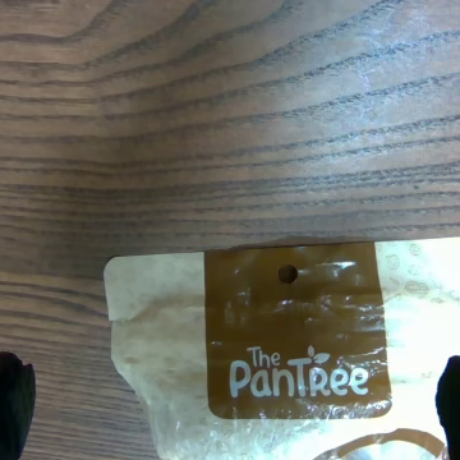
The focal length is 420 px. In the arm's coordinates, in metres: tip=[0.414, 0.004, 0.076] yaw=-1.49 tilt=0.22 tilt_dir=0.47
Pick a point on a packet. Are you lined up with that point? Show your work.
Packet: at (286, 344)
Where the gripper would land: (236, 266)
Gap right in the picture: about 0.021 m
Gap up in the picture: about -0.026 m
Picture right, in the arm's axes = (cos(yaw), sin(yaw)) = (cos(-1.49), sin(-1.49)) = (0.081, -0.997)
Picture up, in the arm's axes = (-sin(yaw), cos(yaw)) = (0.997, 0.081)
Move = gap right * picture right + gap up * picture up = 0.021 * (0.081, -0.997) + (-0.026) * (0.997, 0.081) = (-0.024, -0.023) m
Target = tip + move = (0.414, 0.004) + (-0.024, -0.023) = (0.390, -0.019) m
Length of the move = sqrt((-0.024)^2 + (-0.023)^2) = 0.033 m
Lined up (within 0.02 m)? 0.033 >= 0.02, so no
